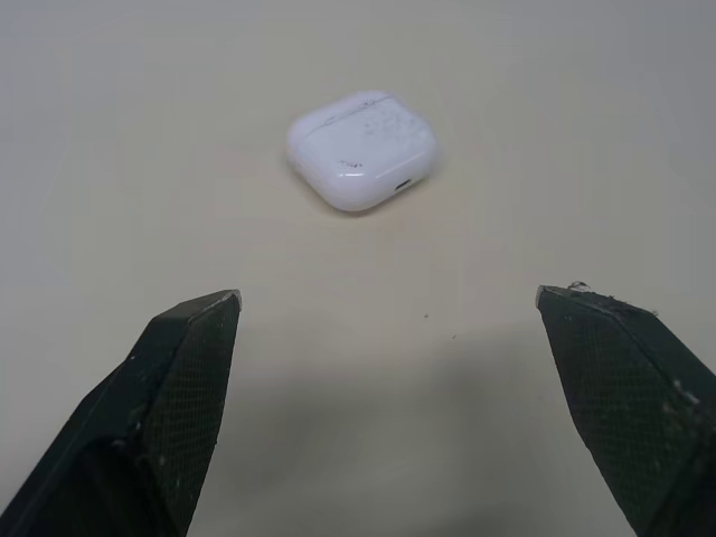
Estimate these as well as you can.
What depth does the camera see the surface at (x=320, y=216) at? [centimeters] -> 14.9
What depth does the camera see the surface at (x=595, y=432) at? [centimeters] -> 7.8
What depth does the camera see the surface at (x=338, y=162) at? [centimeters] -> 14.6
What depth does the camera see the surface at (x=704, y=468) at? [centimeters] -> 5.6
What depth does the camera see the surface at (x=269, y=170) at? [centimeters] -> 15.8
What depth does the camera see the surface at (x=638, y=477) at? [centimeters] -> 6.6
